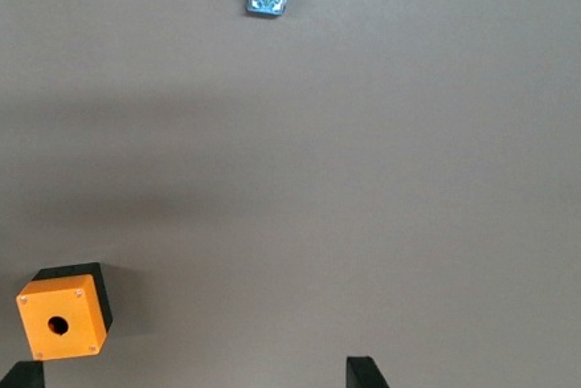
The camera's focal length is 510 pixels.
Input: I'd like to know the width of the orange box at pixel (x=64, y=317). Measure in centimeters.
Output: Approximately 9.1 cm.
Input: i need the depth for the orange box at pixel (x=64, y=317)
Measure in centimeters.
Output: Approximately 52.4 cm.
